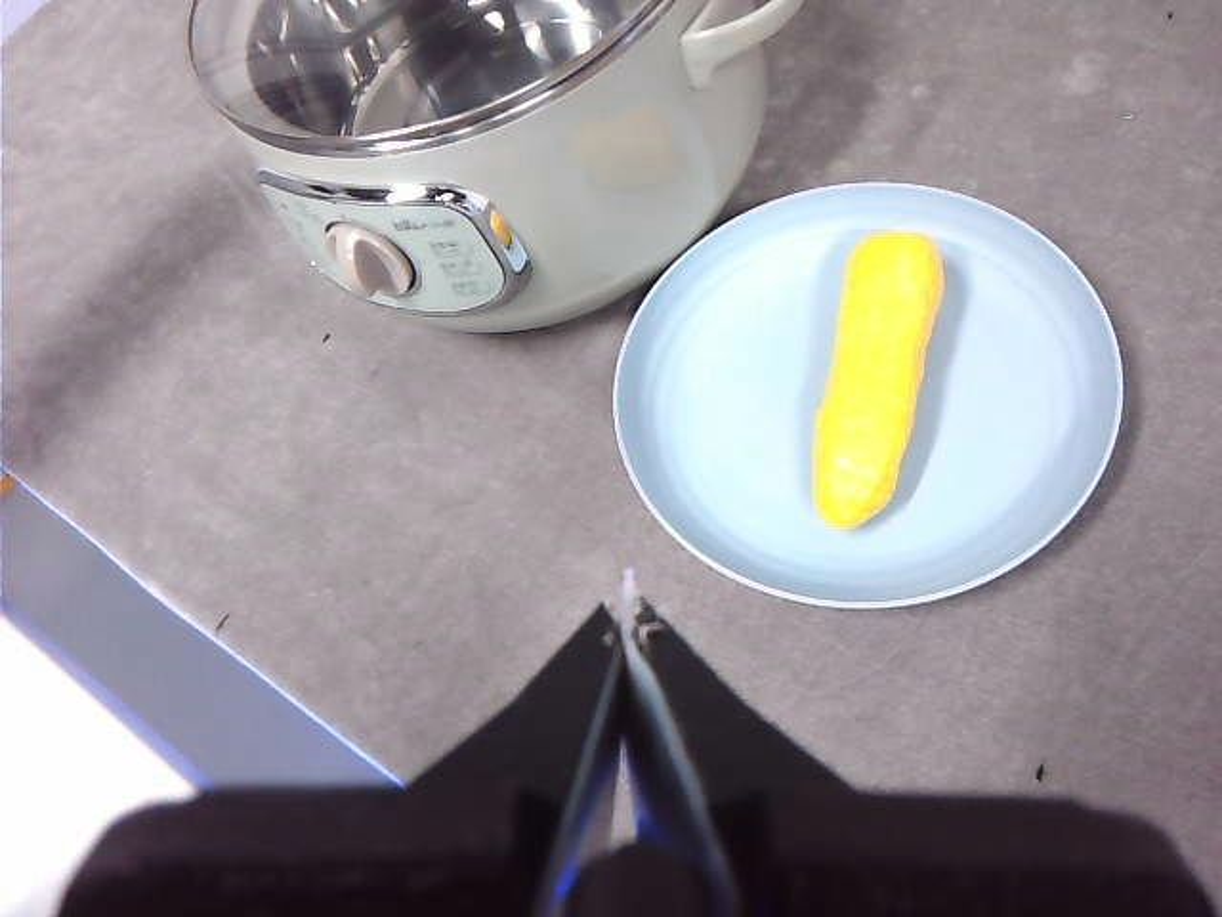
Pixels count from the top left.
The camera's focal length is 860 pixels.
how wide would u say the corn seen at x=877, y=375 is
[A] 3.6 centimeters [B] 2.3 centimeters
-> [A]
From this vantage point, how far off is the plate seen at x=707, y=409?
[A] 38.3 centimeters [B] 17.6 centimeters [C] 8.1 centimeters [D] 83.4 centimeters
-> [A]
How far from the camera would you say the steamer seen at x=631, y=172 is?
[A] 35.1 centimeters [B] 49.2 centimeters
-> [A]
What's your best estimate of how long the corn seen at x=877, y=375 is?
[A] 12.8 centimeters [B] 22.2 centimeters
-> [A]
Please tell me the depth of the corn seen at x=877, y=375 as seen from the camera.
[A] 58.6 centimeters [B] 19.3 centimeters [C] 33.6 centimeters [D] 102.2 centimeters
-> [C]
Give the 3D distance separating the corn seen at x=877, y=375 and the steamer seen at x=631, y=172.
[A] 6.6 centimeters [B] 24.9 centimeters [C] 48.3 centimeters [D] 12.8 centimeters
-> [D]
